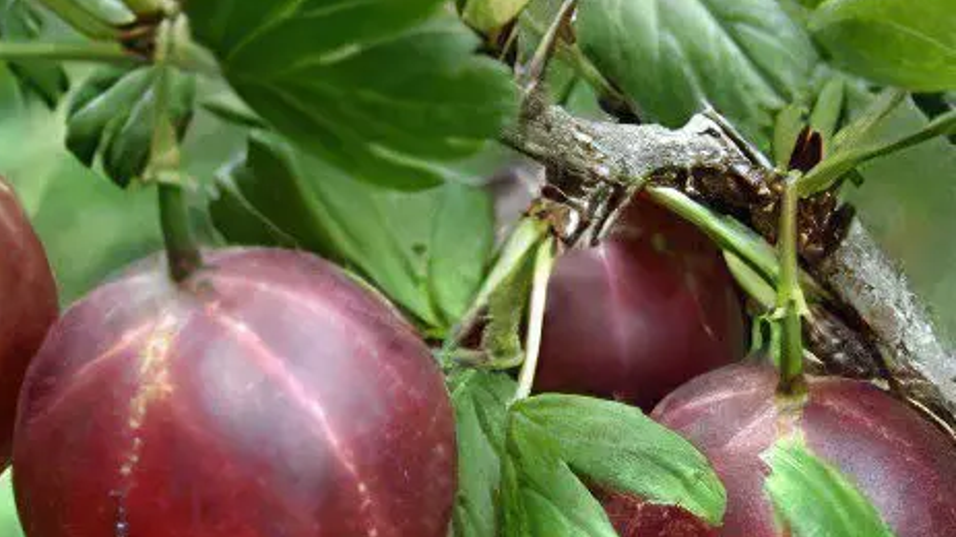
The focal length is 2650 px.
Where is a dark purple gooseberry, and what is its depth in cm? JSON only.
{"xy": [234, 469], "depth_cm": 11.4}
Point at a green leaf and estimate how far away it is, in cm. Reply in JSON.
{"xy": [362, 226], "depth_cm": 14.5}
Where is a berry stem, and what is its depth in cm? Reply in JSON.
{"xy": [172, 160], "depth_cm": 11.9}
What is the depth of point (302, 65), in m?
0.118
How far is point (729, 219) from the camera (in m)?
0.142
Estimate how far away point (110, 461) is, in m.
0.116
